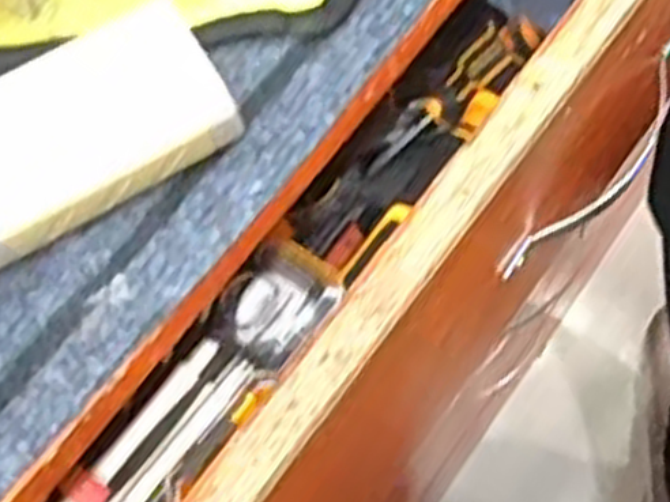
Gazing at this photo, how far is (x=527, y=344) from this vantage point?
3.382 ft

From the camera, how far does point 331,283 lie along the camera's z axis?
421 mm

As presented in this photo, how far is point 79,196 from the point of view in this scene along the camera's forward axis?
0.307 meters

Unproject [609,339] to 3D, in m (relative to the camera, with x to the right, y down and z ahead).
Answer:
(0.267, 0.085, 1.021)

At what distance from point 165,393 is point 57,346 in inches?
4.07

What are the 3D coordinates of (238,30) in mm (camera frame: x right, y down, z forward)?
(-30, -71, 343)

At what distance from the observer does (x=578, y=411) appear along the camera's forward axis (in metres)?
1.029

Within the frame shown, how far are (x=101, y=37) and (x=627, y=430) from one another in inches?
31.92

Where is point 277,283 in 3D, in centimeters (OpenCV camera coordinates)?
(-2.2, 1.2, 42.7)

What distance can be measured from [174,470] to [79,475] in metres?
0.034

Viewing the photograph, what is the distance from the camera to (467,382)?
103.4 cm

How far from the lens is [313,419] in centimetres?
30.5

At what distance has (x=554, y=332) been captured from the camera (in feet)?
3.385

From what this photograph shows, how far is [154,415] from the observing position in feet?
1.349

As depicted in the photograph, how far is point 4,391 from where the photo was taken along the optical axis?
31.4 centimetres
